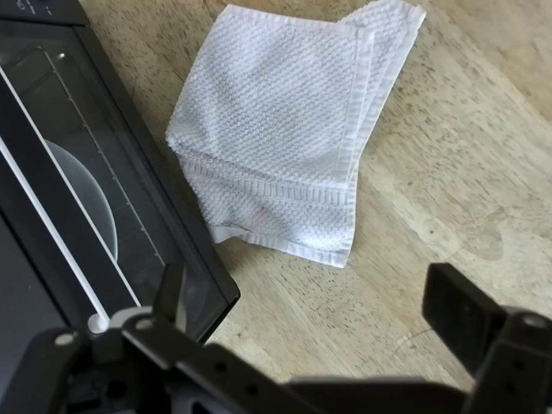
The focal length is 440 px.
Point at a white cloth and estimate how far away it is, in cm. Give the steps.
Pixel: (289, 82)
Endpoints: (185, 81), (367, 139)
Apparent size = sqrt((367 - 185)**2 + (139 - 81)**2) = 191 px
Real size ~ 16.4 cm
Distance = focal length * real size / apparent size = 440 * 16.4 / 191 = 37.8 cm
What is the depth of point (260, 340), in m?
0.455
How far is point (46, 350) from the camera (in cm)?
10.2
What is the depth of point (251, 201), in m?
0.413
